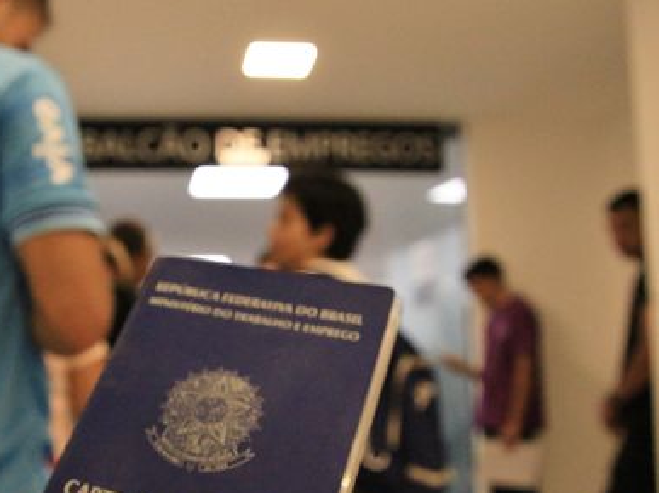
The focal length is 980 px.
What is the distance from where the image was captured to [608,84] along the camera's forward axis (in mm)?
4173

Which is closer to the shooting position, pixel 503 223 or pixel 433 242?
pixel 503 223

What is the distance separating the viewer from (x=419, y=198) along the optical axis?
805cm

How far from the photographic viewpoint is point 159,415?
16.1 inches

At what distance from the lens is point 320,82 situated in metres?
3.70

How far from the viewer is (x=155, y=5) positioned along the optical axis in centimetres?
259

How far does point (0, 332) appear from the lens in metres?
0.87

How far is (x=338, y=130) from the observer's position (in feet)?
16.2

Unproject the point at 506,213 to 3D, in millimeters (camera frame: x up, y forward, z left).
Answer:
(164, 4996, -882)

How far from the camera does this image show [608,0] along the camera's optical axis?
3075 mm

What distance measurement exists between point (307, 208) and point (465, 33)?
3.75 feet

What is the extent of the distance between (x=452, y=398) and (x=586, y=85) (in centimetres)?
304

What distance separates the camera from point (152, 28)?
2.89 m

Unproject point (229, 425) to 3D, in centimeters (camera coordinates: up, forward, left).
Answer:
(-7, 40, 4)

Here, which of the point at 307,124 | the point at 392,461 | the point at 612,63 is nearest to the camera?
the point at 392,461

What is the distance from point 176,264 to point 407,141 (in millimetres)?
4628

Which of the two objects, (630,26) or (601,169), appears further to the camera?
(601,169)

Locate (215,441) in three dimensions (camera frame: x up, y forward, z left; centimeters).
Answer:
(-8, 40, 5)

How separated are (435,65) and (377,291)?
3386mm

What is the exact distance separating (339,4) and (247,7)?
0.70ft

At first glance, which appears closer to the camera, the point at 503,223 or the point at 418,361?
the point at 418,361

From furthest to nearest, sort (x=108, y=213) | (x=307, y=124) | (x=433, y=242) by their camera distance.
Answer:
(x=433, y=242)
(x=108, y=213)
(x=307, y=124)

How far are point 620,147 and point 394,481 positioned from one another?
10.6 feet
